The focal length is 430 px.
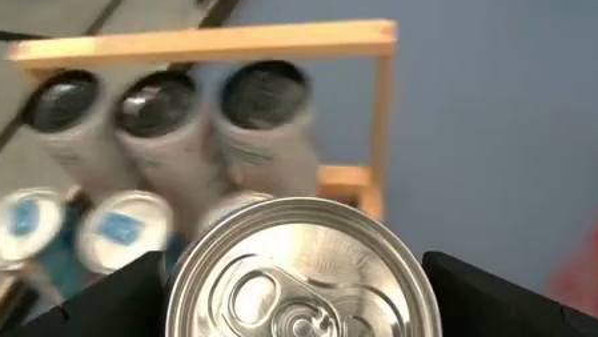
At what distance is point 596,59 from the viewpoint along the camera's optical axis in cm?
48.3

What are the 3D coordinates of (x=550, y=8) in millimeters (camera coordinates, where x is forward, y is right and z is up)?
(539, 288, 183)

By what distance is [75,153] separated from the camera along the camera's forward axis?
0.260 meters

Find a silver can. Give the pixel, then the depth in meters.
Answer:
(301,313), 0.096 meters

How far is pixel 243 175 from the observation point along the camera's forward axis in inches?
10.73

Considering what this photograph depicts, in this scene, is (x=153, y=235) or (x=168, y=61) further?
(x=168, y=61)

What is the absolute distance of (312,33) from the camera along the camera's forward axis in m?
0.271

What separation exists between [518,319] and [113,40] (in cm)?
29.3

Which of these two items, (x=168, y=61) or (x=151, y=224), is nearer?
(x=151, y=224)

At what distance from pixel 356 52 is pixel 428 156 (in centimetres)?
19.8

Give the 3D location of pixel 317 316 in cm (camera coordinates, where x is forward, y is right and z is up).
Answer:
(9.7, 0.4, -3.4)

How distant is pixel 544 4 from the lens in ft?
1.784

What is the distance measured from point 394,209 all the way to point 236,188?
157 millimetres

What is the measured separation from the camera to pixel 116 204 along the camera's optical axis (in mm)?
240

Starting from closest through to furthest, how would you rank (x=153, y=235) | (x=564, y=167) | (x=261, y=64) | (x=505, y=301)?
(x=505, y=301) → (x=153, y=235) → (x=261, y=64) → (x=564, y=167)

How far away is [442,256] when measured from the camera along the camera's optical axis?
105 millimetres

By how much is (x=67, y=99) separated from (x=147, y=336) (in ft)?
0.767

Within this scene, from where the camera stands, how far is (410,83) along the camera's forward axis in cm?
49.4
